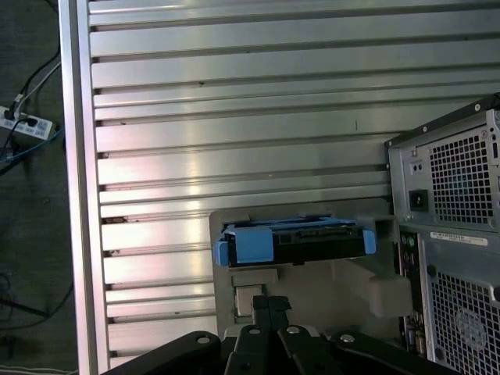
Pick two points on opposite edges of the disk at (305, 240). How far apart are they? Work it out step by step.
Actual size ≈ 11.2 cm
Endpoints: (215, 248), (374, 235)
Size in the image = √((374 - 215)² + (248 - 235)²) = 160 px
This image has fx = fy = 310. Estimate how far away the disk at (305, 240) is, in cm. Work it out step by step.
Depth = focal length · actual size / size in the image = 310 · 11.2 / 160 = 21.7 cm
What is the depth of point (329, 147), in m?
0.39
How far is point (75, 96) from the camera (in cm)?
37.9
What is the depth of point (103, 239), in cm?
37.3
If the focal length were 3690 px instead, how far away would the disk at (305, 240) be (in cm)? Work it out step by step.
Depth = focal length · actual size / size in the image = 3690 · 11.2 / 160 = 258.3 cm
